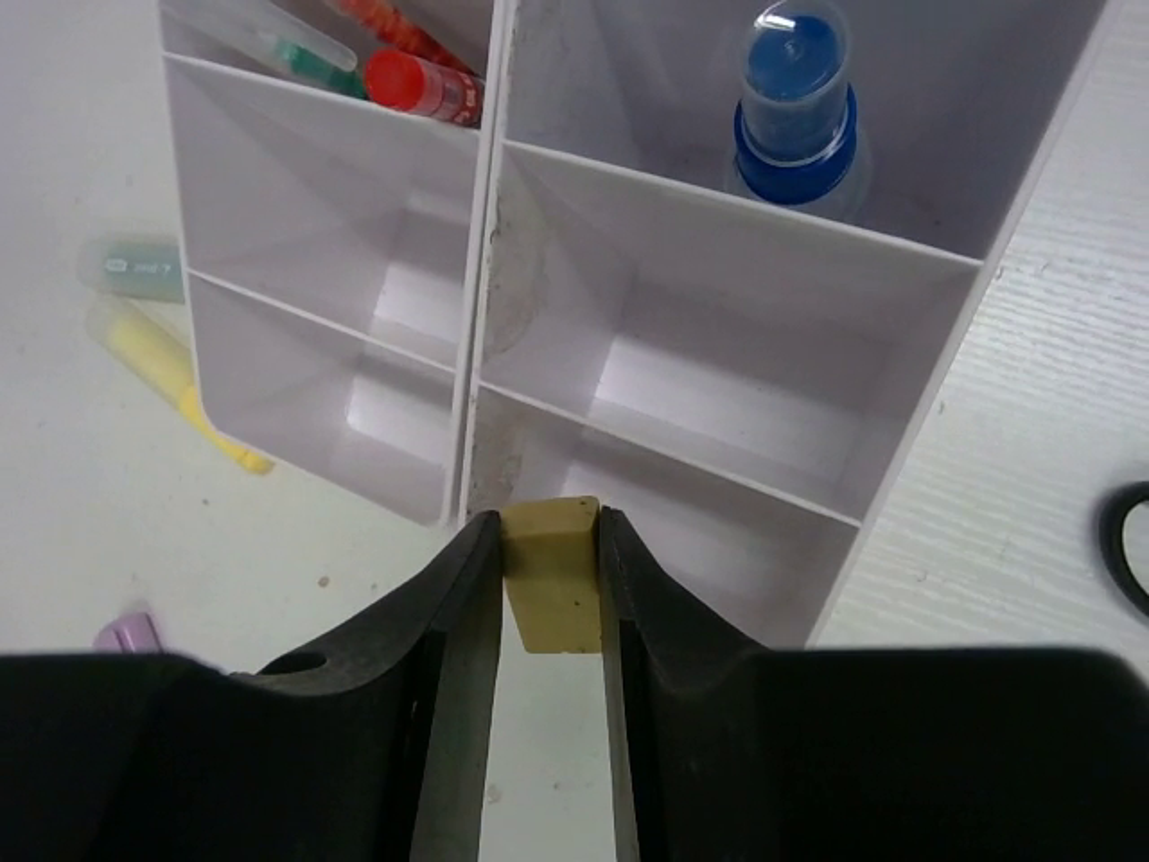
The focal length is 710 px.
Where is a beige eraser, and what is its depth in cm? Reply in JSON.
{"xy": [548, 534], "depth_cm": 14.0}
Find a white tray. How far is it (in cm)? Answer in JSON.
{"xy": [345, 250], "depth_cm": 25.4}
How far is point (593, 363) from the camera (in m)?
0.239
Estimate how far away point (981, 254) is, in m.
0.117
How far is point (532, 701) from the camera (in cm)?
26.4
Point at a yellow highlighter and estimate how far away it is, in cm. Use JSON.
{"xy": [121, 327], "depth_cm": 30.9}
